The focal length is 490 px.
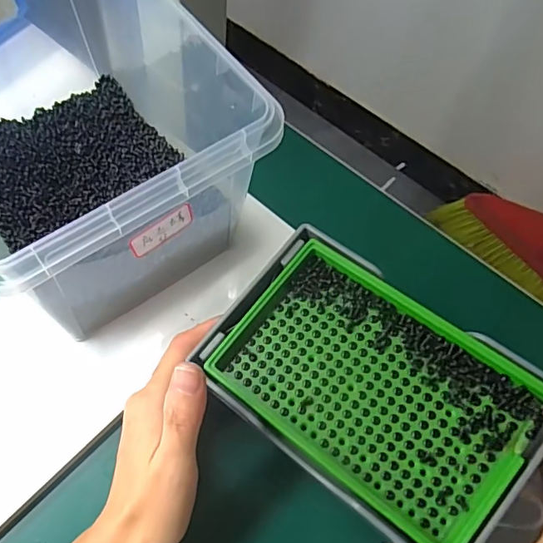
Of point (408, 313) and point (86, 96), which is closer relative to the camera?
point (408, 313)

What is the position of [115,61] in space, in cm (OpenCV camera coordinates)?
(-11.5, -15.0, 36.0)

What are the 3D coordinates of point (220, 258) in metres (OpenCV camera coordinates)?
(-0.036, -0.008, 0.334)

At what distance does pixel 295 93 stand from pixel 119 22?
3.320 feet

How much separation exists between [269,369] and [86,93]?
0.256 meters

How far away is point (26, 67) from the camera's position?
40.3 centimetres

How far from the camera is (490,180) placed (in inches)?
43.46

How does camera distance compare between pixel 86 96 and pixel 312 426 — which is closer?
pixel 312 426

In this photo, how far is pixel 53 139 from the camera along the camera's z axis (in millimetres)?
343

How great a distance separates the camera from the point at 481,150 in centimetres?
109.2

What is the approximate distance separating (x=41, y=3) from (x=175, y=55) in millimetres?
186

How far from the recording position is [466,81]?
104.3cm

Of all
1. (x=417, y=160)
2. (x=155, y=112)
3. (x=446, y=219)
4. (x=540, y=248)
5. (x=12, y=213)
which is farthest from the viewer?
(x=417, y=160)

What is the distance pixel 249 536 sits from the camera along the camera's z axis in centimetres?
25.7

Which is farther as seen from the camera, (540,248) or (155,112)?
(540,248)

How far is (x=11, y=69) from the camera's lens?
1.313 ft

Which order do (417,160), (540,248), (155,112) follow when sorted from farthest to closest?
1. (417,160)
2. (540,248)
3. (155,112)

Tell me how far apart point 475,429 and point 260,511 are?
12.0 cm

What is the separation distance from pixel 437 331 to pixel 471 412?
4.1 centimetres

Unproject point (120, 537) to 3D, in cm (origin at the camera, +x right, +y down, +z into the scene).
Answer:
(-7.1, 12.4, 21.0)

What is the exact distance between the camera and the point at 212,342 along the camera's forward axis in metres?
0.250

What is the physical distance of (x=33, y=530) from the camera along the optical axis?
0.249 meters

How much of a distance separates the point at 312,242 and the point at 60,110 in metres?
0.220
